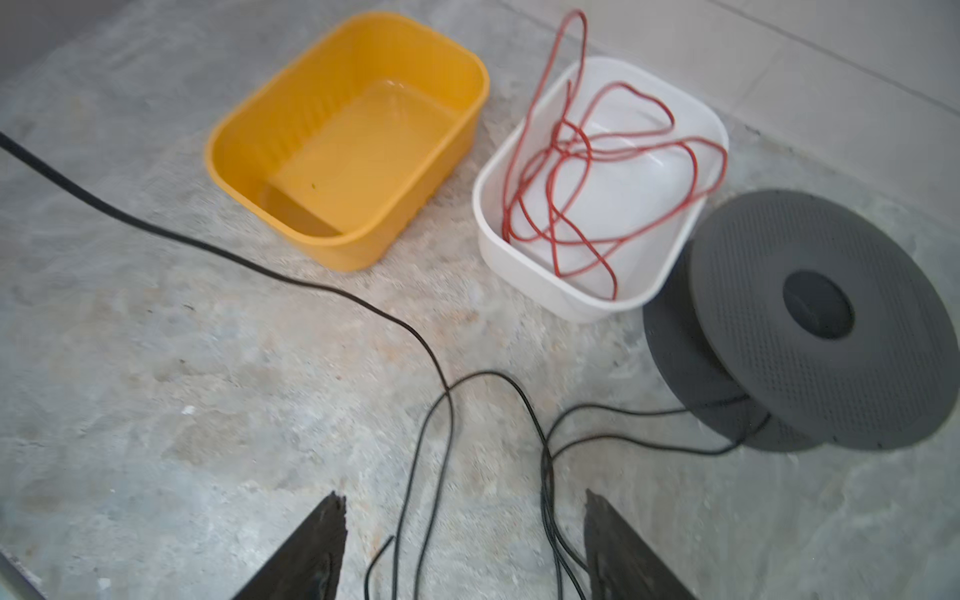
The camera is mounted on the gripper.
**Question:** what's the side-to-side gap from the fingers to the grey perforated spool at (861, 388)
A: right: 0.28 m B: left: 0.28 m
**Answer:** A: right: 0.28 m

**Question:** Distance from the jaw tips to the yellow tub at (335, 153) along the approach axis?
A: 0.53 m B: 0.33 m
**Answer:** B: 0.33 m

**Question:** does the gripper need to shift right to line up with the yellow tub at (335, 153)
A: Yes B: No
**Answer:** B: No

**Question:** Estimate the camera's range to the grey perforated spool at (861, 388).
A: 0.23 m B: 0.11 m
**Answer:** A: 0.23 m

